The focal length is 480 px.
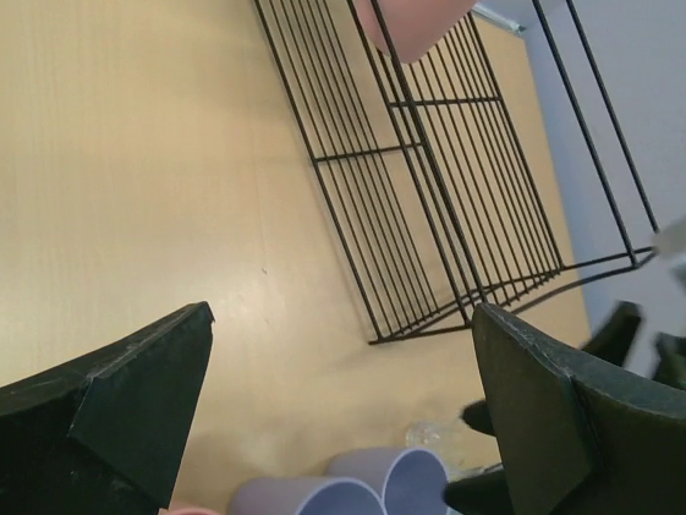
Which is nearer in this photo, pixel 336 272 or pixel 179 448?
pixel 179 448

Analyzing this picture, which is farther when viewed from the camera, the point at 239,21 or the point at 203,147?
the point at 239,21

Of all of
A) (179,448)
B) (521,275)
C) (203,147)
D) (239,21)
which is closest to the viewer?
(179,448)

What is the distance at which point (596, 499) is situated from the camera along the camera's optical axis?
0.073m

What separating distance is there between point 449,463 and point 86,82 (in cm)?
53.8

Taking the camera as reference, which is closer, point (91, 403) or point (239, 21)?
point (91, 403)

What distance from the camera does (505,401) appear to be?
118 millimetres

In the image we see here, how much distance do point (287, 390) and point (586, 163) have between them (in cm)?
68.0

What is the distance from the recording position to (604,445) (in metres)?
0.070

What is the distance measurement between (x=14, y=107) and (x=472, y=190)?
1.787 ft

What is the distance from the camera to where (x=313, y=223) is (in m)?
0.519

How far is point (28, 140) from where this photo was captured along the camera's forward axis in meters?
0.380

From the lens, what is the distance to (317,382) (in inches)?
18.83

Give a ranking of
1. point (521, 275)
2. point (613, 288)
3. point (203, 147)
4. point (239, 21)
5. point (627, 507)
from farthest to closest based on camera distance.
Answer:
point (613, 288), point (521, 275), point (239, 21), point (203, 147), point (627, 507)

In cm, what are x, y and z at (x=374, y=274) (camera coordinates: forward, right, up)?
(55.1, 3.7, -2.0)

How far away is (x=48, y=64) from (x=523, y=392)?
0.451m

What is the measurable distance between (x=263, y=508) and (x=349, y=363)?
7.30 inches

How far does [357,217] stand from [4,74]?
34.6cm

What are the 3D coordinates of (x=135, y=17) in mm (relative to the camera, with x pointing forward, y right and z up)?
(453, -195, 225)

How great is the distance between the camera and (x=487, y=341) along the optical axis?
0.447 feet

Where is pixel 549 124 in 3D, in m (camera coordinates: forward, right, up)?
(0.888, 0.391, 0.252)

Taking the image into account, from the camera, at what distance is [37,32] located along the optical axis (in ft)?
1.315

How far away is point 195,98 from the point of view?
0.470 meters
